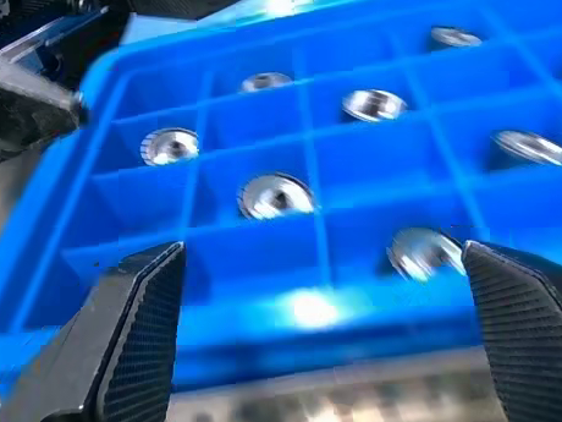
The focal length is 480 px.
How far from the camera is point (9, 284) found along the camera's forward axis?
0.177 m

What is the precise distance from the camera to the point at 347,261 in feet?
0.677

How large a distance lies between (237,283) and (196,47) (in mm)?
156

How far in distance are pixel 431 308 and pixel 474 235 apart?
0.167 feet

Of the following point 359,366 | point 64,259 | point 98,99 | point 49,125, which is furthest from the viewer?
point 98,99

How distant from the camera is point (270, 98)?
0.260 m

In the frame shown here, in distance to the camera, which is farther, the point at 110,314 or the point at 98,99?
the point at 98,99

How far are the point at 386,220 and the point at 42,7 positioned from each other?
0.144 meters

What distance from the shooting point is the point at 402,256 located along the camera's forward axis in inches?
7.05

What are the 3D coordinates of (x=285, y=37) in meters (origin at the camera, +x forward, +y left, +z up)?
(0.287, -0.003, 0.103)

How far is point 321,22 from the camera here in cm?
28.2

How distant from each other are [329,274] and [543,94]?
12.5 centimetres

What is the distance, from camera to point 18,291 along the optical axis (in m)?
0.180

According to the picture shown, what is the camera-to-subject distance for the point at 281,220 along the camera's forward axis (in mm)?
196

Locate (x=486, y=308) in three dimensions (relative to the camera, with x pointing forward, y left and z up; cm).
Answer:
(9.6, -4.1, -1.9)

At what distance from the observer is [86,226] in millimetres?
223

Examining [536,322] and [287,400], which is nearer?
[536,322]

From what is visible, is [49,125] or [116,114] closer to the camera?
[49,125]

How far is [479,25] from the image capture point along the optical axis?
0.279 m

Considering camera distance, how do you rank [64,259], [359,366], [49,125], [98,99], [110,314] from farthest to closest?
[98,99] → [64,259] → [359,366] → [49,125] → [110,314]

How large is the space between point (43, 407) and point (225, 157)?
179 millimetres

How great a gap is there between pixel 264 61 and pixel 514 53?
0.453ft

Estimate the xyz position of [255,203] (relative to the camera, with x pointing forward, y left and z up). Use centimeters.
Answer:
(20.7, 1.1, 0.3)
